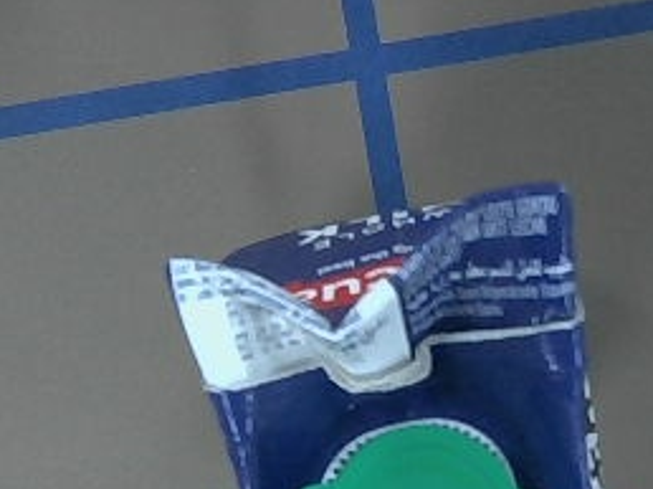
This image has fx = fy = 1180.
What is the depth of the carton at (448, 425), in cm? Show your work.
Actual span ~ 5.5 cm
Edges: (233, 464), (592, 399)
Apparent span = sqrt((592 - 233)**2 + (464 - 399)**2) = 365 px
Depth = focal length * actual span / apparent span = 1180 * 5.5 / 365 = 17.8 cm
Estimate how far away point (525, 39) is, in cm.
37.3
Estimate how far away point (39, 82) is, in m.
0.37
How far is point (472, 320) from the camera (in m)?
0.18
